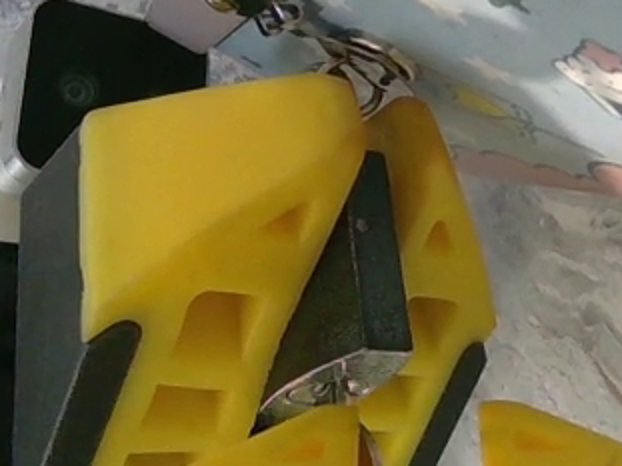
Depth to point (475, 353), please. about 12.2 cm
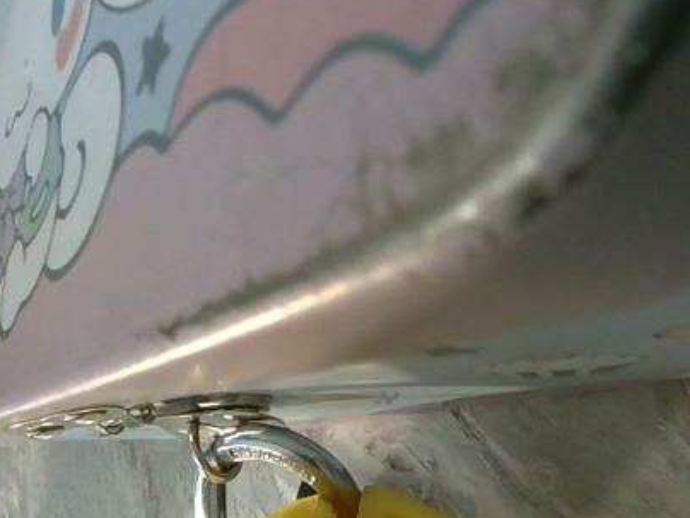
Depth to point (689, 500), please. about 8.4 cm
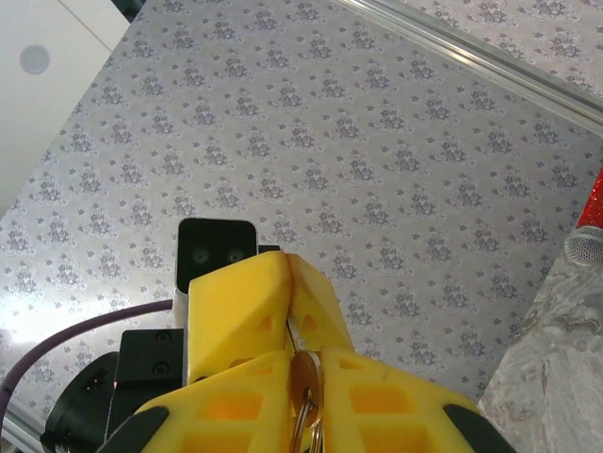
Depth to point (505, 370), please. about 56.1 cm
